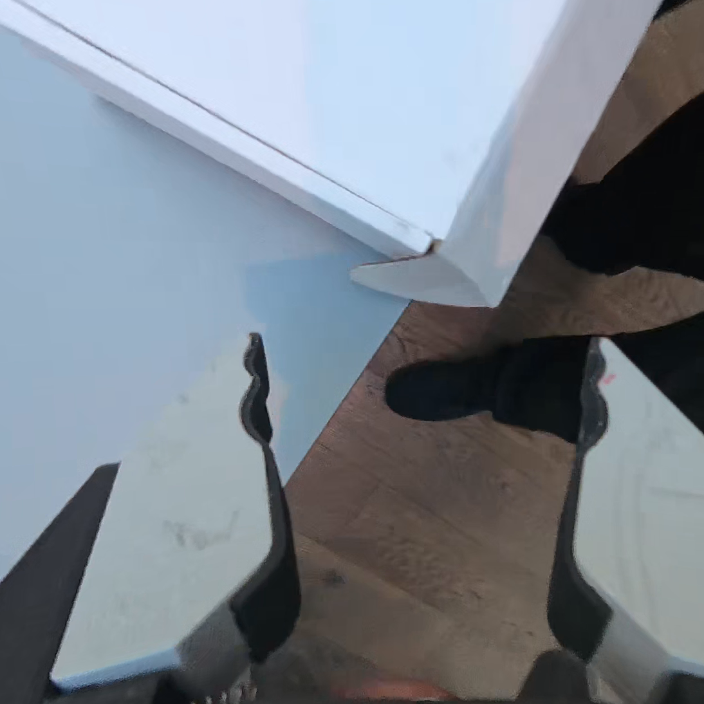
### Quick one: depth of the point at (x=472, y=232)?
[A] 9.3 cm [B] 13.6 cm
B

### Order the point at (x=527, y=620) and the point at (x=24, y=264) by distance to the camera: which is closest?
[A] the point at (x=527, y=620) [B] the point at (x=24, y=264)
B

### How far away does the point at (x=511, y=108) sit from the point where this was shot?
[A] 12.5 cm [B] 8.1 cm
A

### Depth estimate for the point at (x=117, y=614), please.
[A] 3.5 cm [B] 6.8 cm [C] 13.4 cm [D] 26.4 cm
B

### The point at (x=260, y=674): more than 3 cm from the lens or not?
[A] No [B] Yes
B

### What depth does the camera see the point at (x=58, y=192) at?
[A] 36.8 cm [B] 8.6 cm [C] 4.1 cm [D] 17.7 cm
D

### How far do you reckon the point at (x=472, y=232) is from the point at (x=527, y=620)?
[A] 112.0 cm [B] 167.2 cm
A

